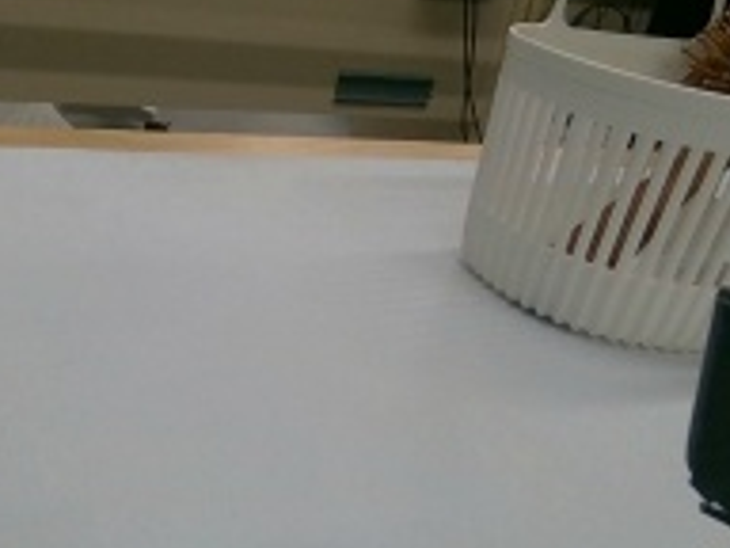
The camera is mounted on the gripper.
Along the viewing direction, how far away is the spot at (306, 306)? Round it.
Roughly 13 inches
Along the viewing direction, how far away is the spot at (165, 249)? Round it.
Roughly 13 inches
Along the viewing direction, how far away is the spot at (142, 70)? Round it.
Roughly 57 inches
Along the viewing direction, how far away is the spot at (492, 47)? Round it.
Roughly 69 inches
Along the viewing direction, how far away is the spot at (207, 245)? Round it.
Roughly 14 inches
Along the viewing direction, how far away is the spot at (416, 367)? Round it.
Roughly 12 inches
